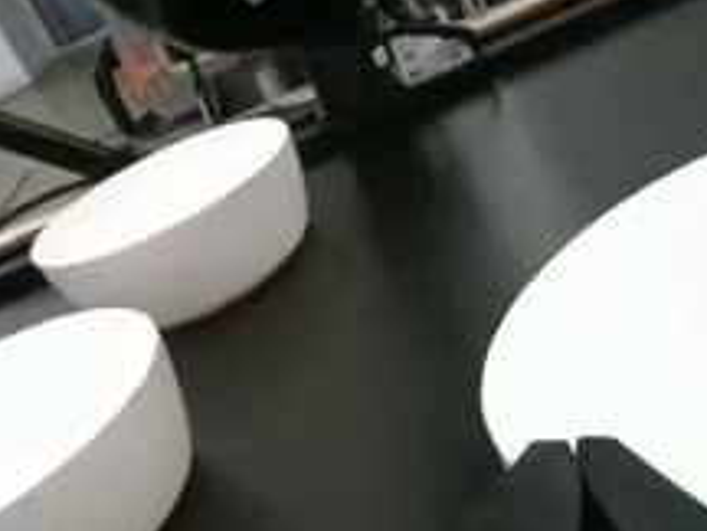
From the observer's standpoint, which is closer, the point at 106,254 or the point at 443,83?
the point at 106,254

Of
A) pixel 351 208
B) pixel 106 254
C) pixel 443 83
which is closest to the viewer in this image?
pixel 106 254

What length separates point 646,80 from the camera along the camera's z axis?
0.568m

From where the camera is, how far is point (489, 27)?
73.6cm

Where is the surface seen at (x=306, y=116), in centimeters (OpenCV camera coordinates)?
(-3.0, -10.3, 75.1)

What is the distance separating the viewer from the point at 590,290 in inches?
11.34

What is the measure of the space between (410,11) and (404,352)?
1.161ft

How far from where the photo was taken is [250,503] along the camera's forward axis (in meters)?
0.396

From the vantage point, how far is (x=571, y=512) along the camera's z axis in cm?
8.4

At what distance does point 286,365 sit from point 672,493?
15.42 inches

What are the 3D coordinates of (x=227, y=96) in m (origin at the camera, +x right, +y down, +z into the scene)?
(-0.255, -0.350, 2.284)

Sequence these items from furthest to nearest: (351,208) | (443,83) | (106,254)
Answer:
(443,83) > (351,208) > (106,254)

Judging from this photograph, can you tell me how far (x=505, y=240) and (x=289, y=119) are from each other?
30.8 centimetres

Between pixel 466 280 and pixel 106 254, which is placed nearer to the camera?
pixel 466 280

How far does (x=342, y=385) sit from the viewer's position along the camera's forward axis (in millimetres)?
439

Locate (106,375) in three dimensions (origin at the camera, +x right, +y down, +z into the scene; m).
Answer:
(-0.100, 0.045, 0.451)

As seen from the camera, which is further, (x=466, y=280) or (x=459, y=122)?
(x=459, y=122)

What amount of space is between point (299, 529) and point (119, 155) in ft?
1.384

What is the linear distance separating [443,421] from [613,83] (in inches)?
10.91

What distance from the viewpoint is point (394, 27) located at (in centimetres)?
71.5

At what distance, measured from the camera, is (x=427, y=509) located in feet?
1.138

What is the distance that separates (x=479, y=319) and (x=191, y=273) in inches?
6.67

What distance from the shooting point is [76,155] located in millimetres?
734
